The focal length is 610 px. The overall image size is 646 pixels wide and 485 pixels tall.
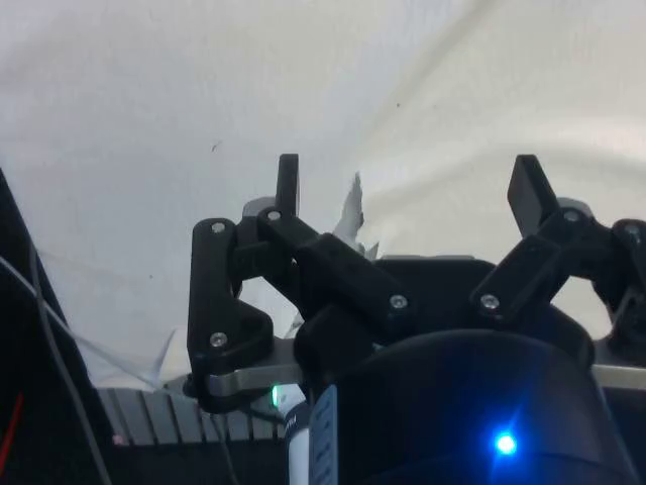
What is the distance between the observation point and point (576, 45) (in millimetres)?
573

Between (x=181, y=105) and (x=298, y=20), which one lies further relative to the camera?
(x=181, y=105)

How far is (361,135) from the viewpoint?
631mm

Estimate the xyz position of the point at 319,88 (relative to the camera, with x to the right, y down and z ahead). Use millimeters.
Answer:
(-6, -159, 592)

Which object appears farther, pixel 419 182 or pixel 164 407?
pixel 164 407

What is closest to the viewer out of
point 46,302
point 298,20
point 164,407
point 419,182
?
point 298,20

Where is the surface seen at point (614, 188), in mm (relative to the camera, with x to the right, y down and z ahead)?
(326, -73, 698)

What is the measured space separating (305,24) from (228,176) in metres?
0.189

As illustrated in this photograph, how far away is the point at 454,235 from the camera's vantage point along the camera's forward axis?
739mm

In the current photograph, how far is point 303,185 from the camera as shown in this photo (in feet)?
2.211

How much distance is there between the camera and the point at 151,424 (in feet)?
3.496

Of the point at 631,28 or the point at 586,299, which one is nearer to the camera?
the point at 631,28

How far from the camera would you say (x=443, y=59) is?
57.5 centimetres

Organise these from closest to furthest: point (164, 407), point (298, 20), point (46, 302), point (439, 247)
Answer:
point (298, 20) < point (439, 247) < point (46, 302) < point (164, 407)

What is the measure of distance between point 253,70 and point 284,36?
4.4 cm

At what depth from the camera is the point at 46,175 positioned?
656 millimetres

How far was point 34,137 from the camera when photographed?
0.622 metres

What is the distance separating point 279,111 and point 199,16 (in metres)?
0.115

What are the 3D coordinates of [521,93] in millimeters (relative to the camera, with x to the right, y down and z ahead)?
(192, -156, 606)

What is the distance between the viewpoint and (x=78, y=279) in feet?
2.545

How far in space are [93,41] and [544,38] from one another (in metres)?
0.408

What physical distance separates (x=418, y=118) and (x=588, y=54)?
166mm

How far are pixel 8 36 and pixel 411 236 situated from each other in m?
0.461
